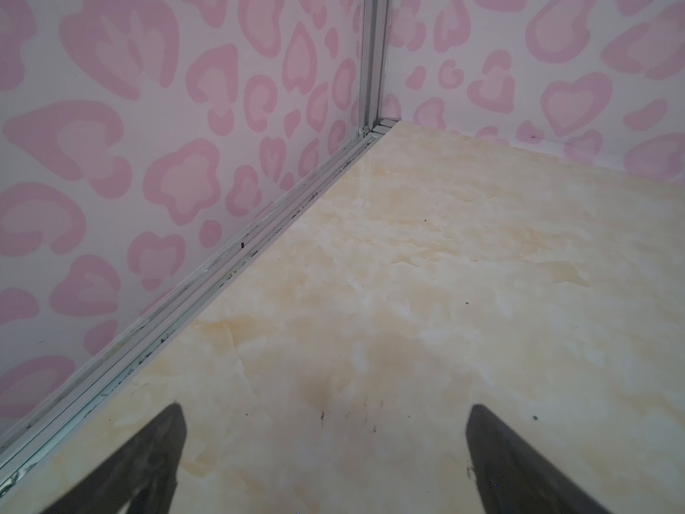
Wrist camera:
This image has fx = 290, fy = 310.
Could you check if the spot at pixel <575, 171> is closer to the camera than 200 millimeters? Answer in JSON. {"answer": false}
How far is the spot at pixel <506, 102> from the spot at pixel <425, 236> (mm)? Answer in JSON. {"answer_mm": 284}
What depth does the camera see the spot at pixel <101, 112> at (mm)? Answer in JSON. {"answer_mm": 211}
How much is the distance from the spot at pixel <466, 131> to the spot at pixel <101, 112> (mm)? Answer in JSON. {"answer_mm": 499}
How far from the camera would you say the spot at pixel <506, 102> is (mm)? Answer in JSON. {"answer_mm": 452}
